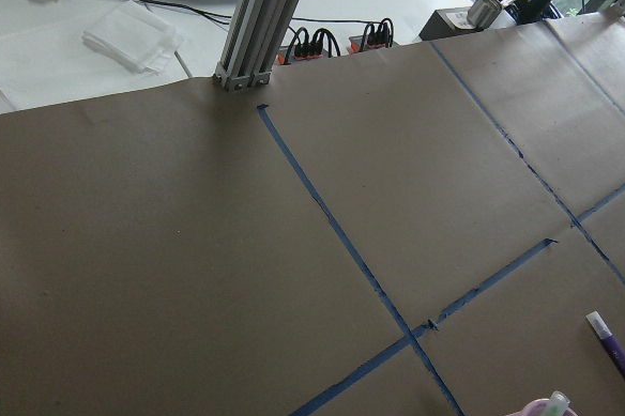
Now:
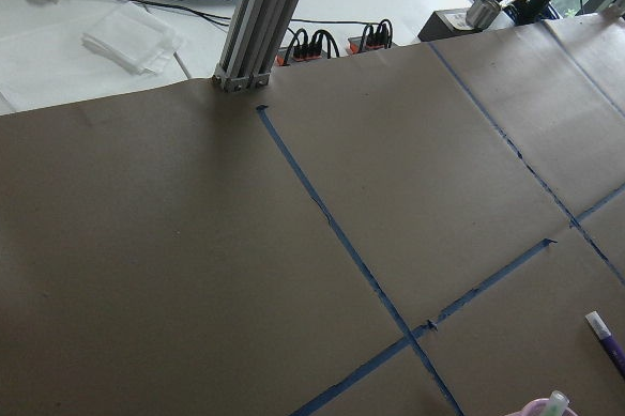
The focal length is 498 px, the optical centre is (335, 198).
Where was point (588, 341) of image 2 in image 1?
[588, 341]
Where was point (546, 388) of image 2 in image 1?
[546, 389]
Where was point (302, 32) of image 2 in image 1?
[303, 31]
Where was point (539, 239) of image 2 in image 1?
[540, 238]
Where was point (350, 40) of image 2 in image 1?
[351, 38]
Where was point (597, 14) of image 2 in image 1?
[599, 13]
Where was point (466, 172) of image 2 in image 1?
[466, 172]
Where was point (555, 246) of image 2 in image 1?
[556, 246]
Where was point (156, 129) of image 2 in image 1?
[157, 128]
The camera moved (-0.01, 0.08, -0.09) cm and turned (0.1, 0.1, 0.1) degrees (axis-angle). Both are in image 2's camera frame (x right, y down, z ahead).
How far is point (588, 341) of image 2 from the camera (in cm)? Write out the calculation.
Match in image 1: (588, 341)
Lens distortion: small
Corrected for the turn = (588, 341) rotated by (-0.1, -0.1, -0.1) degrees = (587, 341)
Disparity in x = 587 - 588 = -1 px, too small to triangulate
Depth ≈ 65.8 cm
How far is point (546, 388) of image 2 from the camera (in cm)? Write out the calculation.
Match in image 1: (546, 389)
Lens distortion: small
Corrected for the turn = (546, 389) rotated by (-0.1, -0.1, -0.1) degrees = (545, 389)
Disparity in x = 545 - 546 = -1 px, too small to triangulate
Depth ≈ 58.7 cm
